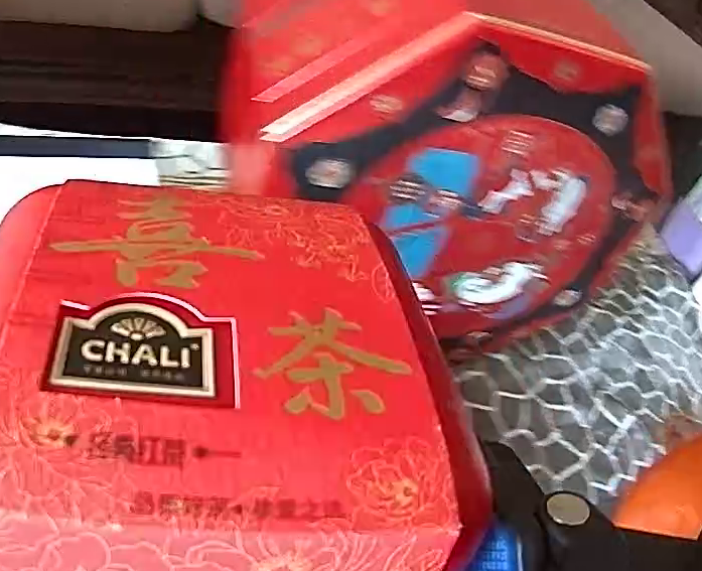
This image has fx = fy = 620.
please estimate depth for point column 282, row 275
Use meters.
0.098m.
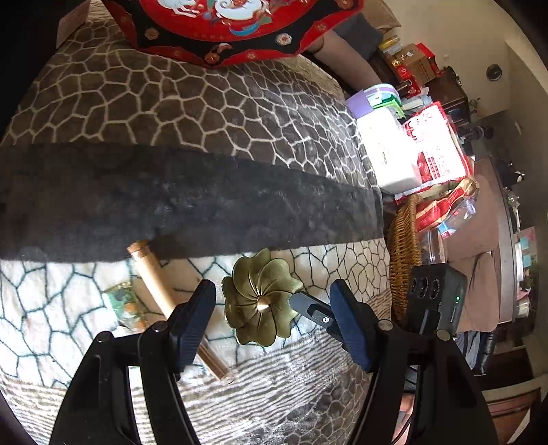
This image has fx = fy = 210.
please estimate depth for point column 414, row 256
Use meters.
0.285m.
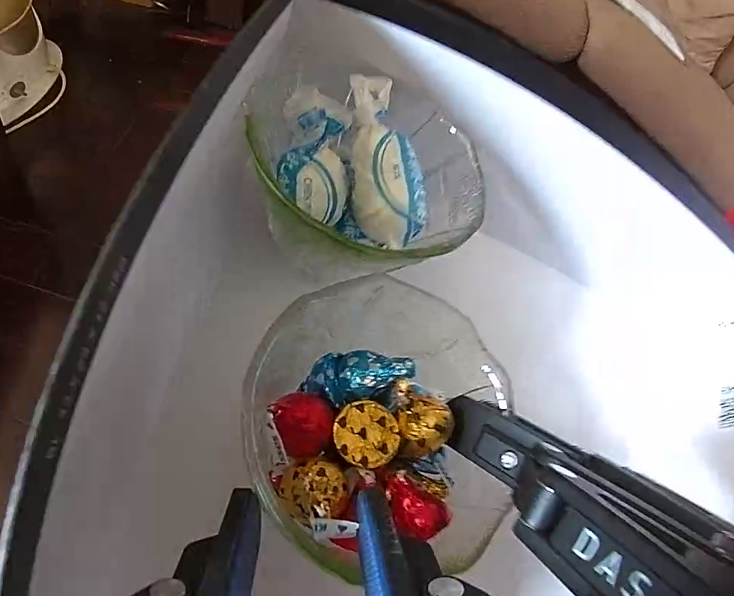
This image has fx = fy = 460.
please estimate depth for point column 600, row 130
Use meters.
0.186m.
